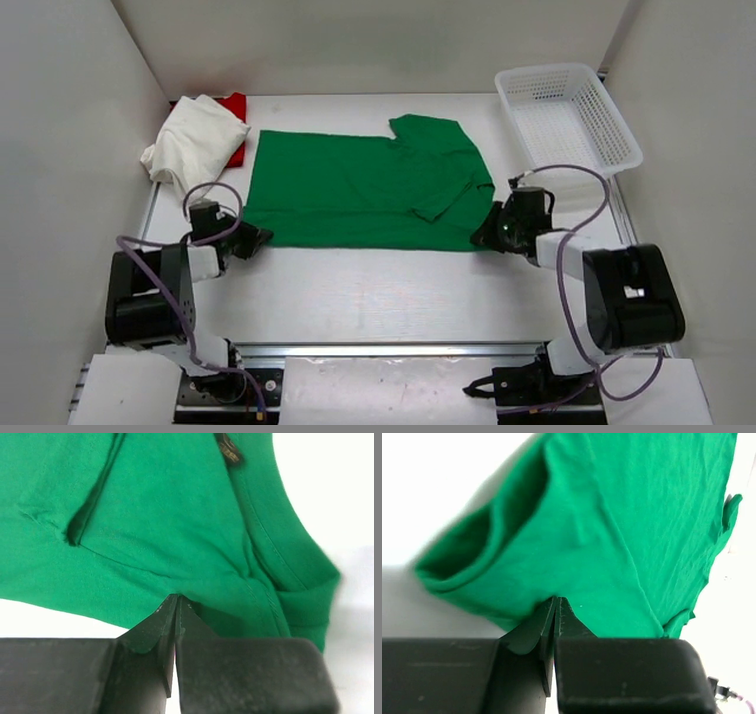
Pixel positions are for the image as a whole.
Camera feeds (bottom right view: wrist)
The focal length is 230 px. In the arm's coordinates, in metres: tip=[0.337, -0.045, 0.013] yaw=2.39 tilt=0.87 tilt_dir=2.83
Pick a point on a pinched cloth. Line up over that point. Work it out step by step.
Pinched cloth: at (575, 550)
Spot straight below the gripper: (553, 599)
Error right in the image ≈ 0.022 m
Error up in the image ≈ 0.028 m
Image right, in the arm's axes = (cos(yaw), sin(yaw)) = (cos(2.39), sin(2.39)) = (-0.731, 0.683)
Image up, in the arm's axes = (-sin(yaw), cos(yaw)) = (-0.683, -0.731)
Move = error right × image right + error up × image up = 0.022 × (-0.731, 0.683) + 0.028 × (-0.683, -0.731) = (-0.035, -0.005) m
Target = tip + move = (0.337, -0.045) + (-0.035, -0.005) = (0.302, -0.050) m
Length of the move = √((-0.035)² + (-0.005)²) = 0.035 m
Lined up before the move (within 0.02 m)? 0.035 ≥ 0.02, so no
